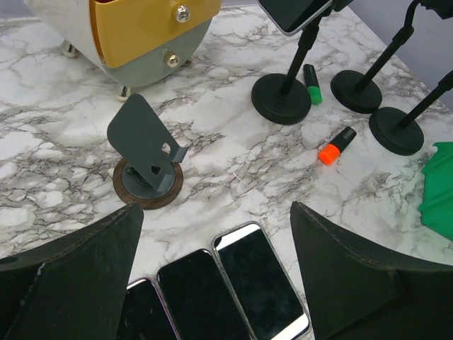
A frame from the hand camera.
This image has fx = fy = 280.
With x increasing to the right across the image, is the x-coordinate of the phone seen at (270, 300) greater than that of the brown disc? yes
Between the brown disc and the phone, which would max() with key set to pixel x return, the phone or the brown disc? the phone
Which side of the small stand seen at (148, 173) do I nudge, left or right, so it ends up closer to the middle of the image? left
